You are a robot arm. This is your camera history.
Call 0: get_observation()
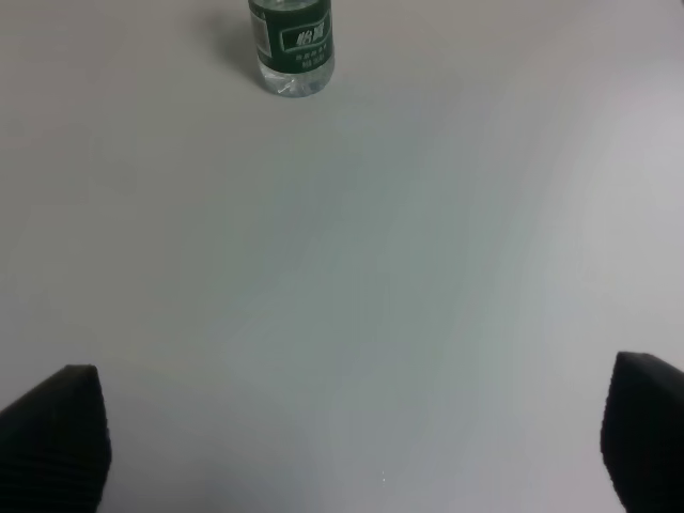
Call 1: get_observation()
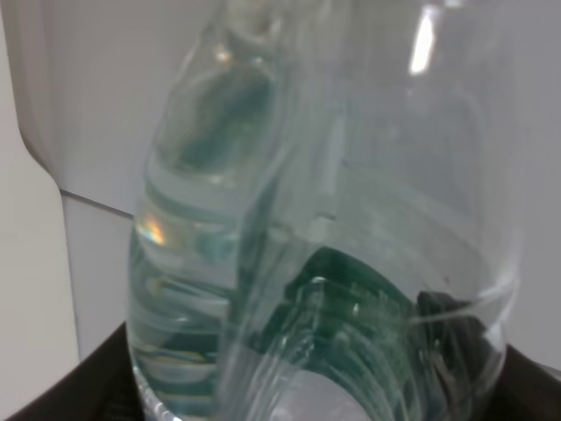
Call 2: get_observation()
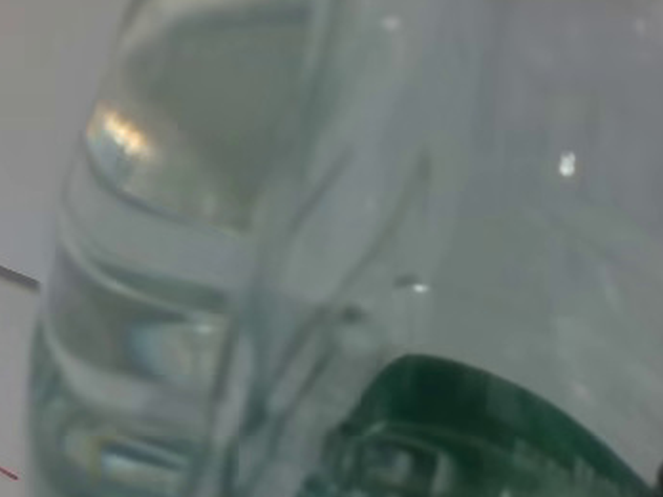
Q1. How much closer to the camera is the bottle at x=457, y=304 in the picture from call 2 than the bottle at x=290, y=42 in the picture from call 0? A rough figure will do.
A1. 173 mm

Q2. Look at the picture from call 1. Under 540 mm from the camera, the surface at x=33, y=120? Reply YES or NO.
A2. YES

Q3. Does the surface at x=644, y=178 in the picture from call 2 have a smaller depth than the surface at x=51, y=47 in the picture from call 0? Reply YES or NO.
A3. YES

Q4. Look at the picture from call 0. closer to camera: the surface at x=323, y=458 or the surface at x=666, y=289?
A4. the surface at x=323, y=458

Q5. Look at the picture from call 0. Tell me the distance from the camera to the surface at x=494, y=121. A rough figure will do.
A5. 470 mm

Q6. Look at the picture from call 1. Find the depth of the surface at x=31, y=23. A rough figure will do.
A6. 234 mm

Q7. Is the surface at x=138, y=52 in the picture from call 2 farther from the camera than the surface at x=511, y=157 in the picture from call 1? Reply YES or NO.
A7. YES

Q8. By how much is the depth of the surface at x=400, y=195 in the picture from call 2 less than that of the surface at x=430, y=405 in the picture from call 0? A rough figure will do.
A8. 66 mm

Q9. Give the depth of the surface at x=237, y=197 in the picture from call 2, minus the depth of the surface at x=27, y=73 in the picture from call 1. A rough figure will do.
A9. 48 mm

